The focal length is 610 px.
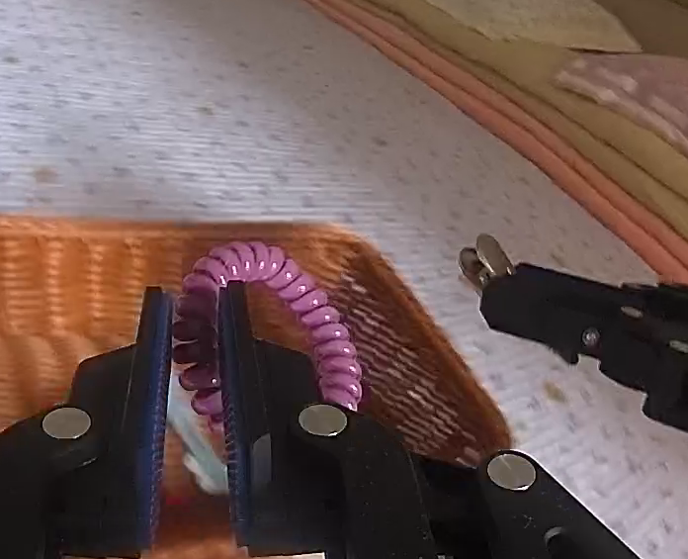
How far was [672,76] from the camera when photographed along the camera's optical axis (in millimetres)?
773

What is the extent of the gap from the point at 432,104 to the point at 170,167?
1.926 feet

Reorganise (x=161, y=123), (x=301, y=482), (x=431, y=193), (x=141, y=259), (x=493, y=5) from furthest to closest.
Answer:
(x=493, y=5), (x=431, y=193), (x=161, y=123), (x=141, y=259), (x=301, y=482)

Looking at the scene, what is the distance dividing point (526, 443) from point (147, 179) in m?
0.350

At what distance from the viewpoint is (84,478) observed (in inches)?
2.93

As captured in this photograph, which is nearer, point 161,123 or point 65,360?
point 65,360

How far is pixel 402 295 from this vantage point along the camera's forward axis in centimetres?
35.5

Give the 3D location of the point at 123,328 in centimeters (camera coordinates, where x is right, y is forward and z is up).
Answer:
(-11.9, 31.8, -3.0)

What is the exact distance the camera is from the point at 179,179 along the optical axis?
0.483 m

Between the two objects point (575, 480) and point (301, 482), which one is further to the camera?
point (575, 480)

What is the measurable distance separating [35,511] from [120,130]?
503 millimetres

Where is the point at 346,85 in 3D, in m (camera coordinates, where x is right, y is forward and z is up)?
(0.009, 0.873, 0.284)

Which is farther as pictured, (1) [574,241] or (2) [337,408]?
(1) [574,241]

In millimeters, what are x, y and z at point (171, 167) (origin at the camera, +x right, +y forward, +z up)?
(-144, 490, 93)

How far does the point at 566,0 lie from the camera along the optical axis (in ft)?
3.562

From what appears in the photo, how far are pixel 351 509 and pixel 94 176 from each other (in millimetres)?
426

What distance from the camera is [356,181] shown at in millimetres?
614

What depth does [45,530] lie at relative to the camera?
0.062 metres

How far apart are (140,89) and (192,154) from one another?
13.9cm

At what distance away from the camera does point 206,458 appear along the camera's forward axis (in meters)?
0.264

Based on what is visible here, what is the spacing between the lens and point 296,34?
1.024 meters

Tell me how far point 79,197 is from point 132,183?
52 millimetres

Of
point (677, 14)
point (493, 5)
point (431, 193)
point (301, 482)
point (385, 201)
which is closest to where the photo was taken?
point (301, 482)
